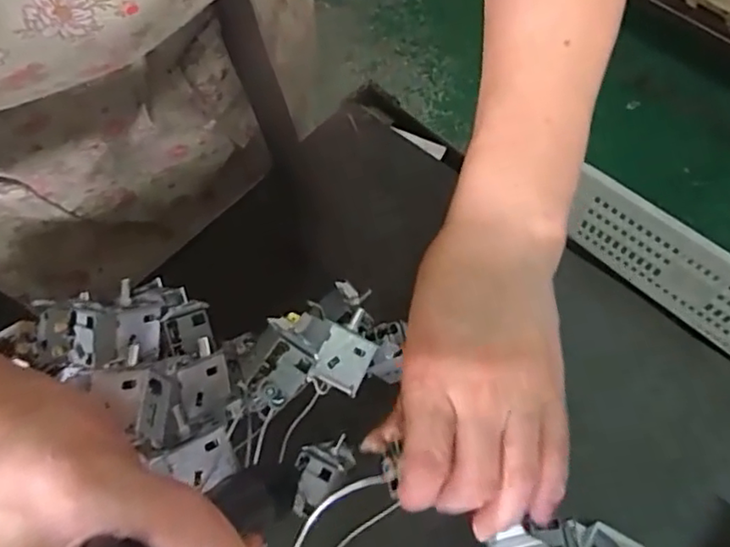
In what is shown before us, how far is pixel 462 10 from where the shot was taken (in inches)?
56.31

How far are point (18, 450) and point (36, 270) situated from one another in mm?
343

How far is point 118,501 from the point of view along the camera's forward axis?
0.665 feet

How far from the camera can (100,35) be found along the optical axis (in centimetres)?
24.8

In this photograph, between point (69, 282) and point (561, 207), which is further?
point (69, 282)

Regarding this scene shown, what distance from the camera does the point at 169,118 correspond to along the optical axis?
0.395m

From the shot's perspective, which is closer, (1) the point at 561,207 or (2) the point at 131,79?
(1) the point at 561,207

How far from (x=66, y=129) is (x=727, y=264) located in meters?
0.872

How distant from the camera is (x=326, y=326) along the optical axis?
359 millimetres

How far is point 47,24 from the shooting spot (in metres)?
0.230

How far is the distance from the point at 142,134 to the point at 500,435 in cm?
28.7

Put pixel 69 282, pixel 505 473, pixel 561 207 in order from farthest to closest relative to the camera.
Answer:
pixel 69 282 → pixel 561 207 → pixel 505 473

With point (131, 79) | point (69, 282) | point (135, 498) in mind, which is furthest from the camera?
point (69, 282)

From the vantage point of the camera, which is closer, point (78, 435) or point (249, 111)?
point (78, 435)

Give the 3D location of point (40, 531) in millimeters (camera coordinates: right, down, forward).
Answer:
(-104, 82, 211)

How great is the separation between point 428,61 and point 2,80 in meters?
1.241

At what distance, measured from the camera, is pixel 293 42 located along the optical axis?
0.518 meters

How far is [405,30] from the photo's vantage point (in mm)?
1402

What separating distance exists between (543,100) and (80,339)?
10.78 inches

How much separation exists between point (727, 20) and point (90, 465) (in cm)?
147.7

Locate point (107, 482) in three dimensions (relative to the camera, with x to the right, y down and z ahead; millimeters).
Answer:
(-81, 65, 205)

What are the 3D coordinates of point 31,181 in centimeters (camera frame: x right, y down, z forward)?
(-19.9, -5.7, 37.7)

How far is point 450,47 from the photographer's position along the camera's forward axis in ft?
4.570
